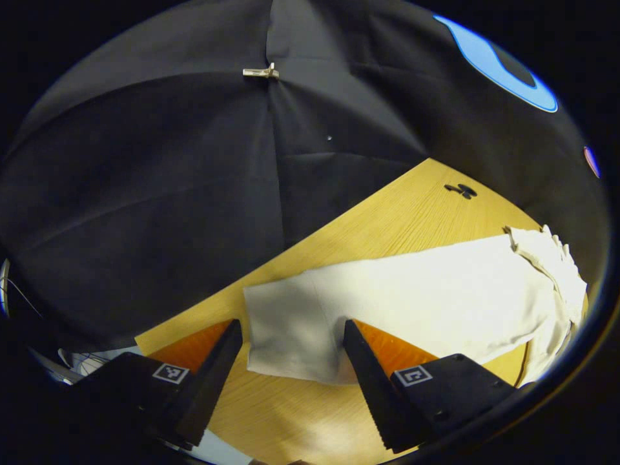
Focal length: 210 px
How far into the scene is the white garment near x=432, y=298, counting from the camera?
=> 17.9 cm.
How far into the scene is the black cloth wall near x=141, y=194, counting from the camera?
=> 35.8 cm.
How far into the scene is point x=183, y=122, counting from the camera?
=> 33.8 cm.
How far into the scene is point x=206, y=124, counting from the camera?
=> 37.5 cm.
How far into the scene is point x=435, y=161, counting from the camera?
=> 50.1 cm.
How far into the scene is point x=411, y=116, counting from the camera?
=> 42.9 cm.
